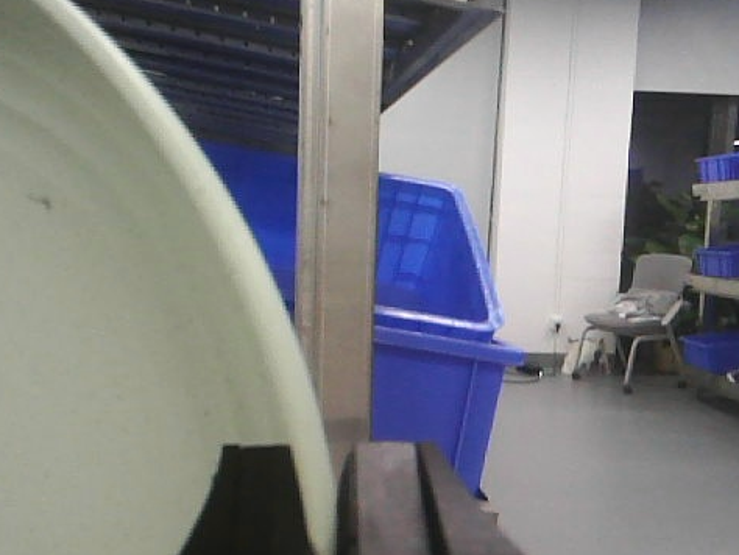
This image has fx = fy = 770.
Distance (the surface at [125, 209], the surface at [317, 289]) (mm): 501
Distance (the surface at [466, 243], the surface at [233, 211]) (mm): 795
Distance (the surface at [125, 512], the surface at [173, 270]) (mm): 56
the surface at [125, 512] observed depth (mm): 154
